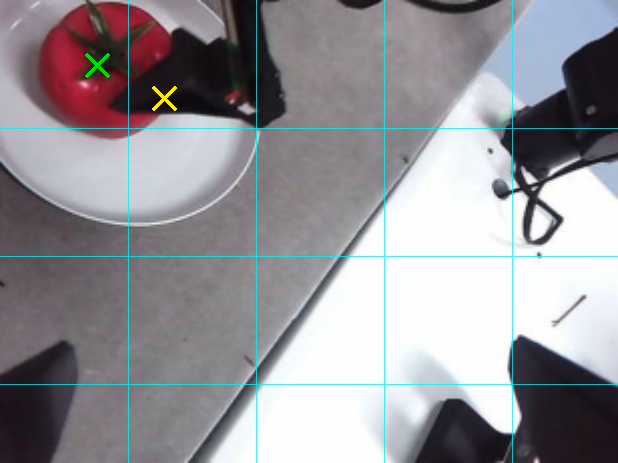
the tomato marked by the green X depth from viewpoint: 13.3 inches
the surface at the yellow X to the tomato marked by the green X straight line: 2.2 inches
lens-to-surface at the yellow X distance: 12.3 inches
